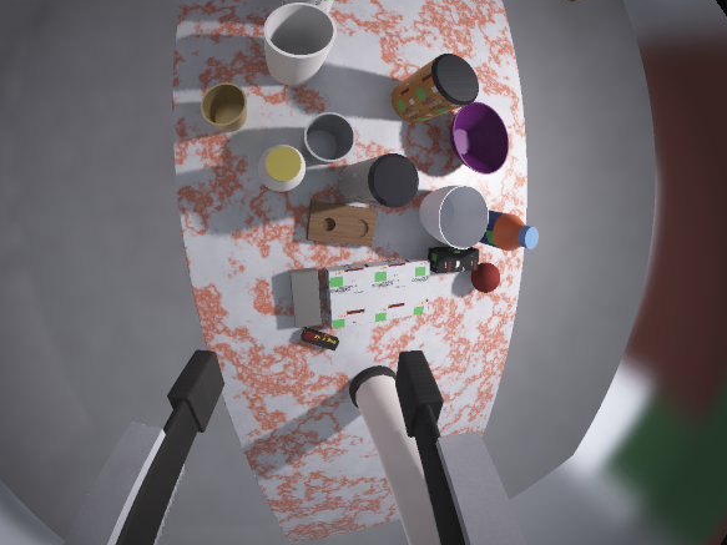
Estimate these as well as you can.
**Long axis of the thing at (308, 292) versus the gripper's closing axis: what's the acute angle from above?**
88°.

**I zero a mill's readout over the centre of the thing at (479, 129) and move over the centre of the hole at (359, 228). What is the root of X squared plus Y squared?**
22 centimeters.

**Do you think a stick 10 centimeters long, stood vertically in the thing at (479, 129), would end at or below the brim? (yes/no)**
No.

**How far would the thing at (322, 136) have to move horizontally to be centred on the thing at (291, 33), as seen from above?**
13 centimeters.

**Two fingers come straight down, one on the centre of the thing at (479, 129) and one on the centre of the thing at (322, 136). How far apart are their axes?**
23 centimeters.

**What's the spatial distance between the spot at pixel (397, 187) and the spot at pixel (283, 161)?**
11 centimeters.

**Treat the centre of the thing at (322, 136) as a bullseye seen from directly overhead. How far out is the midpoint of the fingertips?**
15 centimeters.

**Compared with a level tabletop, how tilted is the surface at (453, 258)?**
0°.

